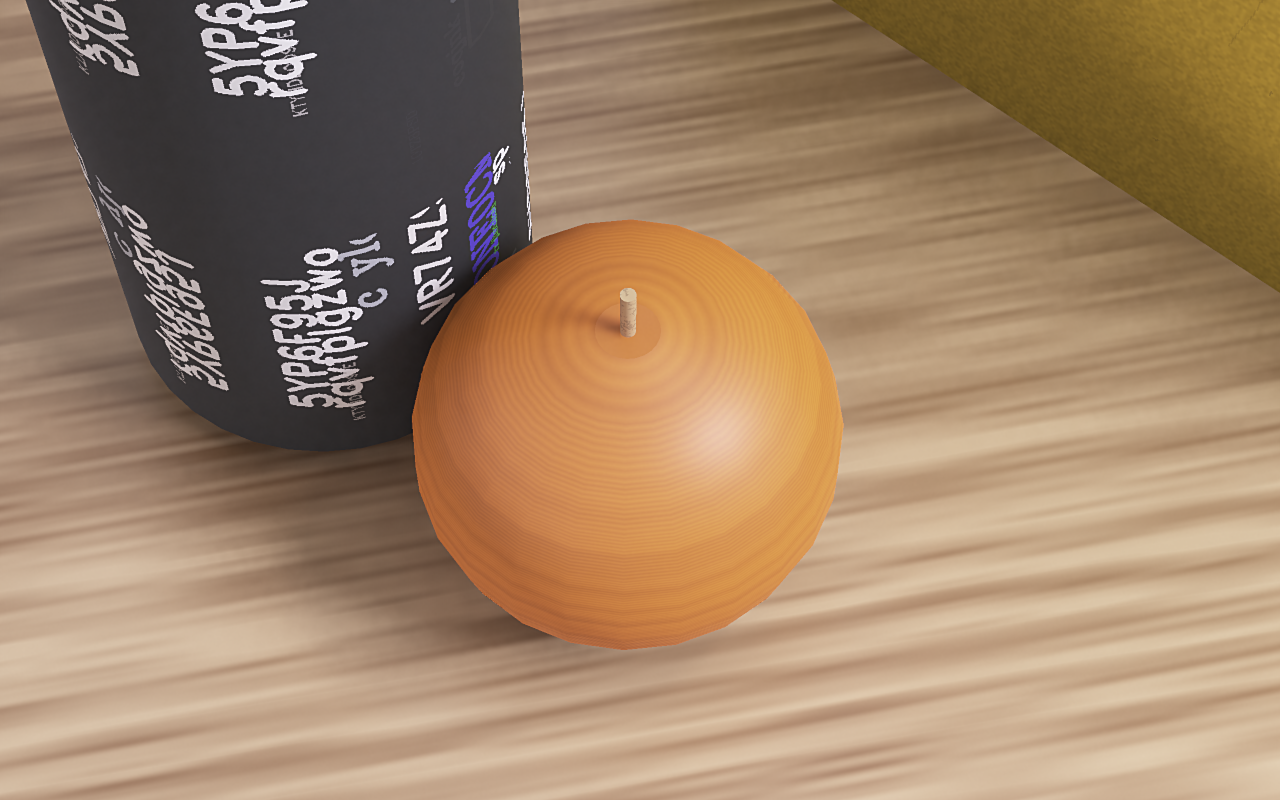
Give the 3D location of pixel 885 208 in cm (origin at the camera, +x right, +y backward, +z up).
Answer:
(4.7, -45.7, 3.7)

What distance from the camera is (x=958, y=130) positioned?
1.529ft

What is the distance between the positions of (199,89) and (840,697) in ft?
0.50

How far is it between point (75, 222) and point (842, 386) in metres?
0.15

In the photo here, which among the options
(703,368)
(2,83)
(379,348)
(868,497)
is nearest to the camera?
(703,368)

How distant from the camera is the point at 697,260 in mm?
378

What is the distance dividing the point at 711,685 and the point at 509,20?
0.12 metres

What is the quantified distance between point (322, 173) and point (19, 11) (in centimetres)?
15.6

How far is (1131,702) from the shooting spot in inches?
15.99

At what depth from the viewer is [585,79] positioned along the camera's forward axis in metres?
0.47

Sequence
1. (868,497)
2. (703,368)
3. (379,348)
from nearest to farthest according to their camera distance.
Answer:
(703,368) < (379,348) < (868,497)

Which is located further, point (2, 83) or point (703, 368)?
point (2, 83)

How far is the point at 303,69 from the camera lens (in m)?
0.33

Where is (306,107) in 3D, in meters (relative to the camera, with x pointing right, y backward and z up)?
(-0.047, -0.337, 0.041)

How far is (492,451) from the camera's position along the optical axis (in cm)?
36.6

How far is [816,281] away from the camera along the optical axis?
0.45 meters

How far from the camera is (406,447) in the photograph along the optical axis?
1.411 feet

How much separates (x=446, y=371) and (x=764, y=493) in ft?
0.18

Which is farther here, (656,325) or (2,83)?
(2,83)

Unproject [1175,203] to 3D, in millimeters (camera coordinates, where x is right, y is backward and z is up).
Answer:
(101, -451, 37)

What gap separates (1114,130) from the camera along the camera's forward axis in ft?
1.47

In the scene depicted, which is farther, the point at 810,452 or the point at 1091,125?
the point at 1091,125

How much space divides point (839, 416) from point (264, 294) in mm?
94
